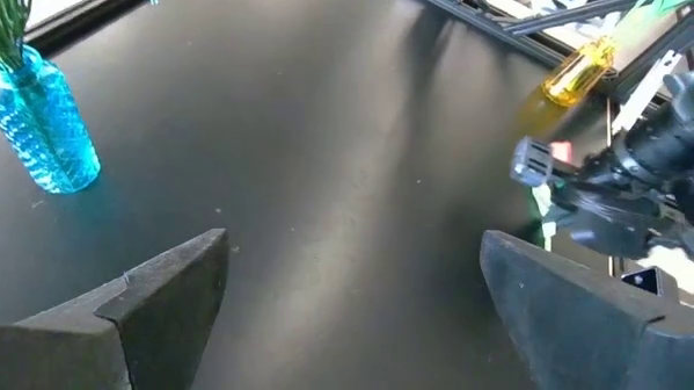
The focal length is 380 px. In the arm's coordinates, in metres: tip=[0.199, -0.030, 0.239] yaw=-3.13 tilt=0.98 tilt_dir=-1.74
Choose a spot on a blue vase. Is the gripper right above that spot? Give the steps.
Blue vase: pixel (26, 98)
Going straight down, the gripper lands at: (261, 376)
Offset right in the picture ≈ -0.193 m
Offset up in the picture ≈ 0.153 m
Picture right, in the arm's axes = (cos(yaw), sin(yaw)) = (cos(-3.13), sin(-3.13)) = (-1.000, -0.012)
Picture up, in the arm's axes = (-sin(yaw), cos(yaw)) = (0.012, -1.000)
Move = offset right × picture right + offset up × picture up = -0.193 × (-1.000, -0.012) + 0.153 × (0.012, -1.000) = (0.195, -0.151) m
New position = tip + move = (0.199, -0.030) + (0.195, -0.151) = (0.394, -0.181) m
Distance to move = √(0.195² + (-0.151)²) = 0.247 m
Lined up (within 0.02 m)? 0.247 ≥ 0.02, so no
